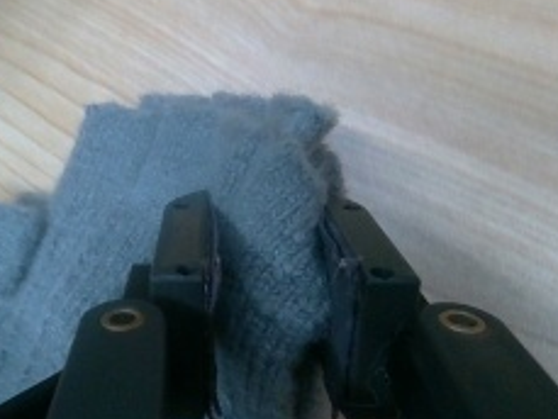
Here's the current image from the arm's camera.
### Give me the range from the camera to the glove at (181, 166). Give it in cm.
Roughly 11.2 cm

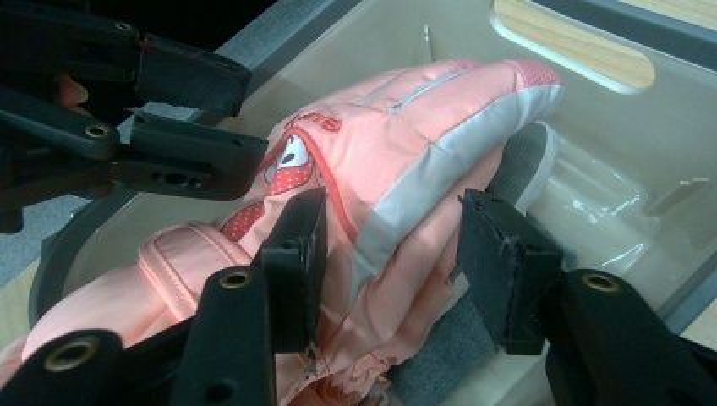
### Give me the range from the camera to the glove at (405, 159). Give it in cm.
Roughly 9.5 cm

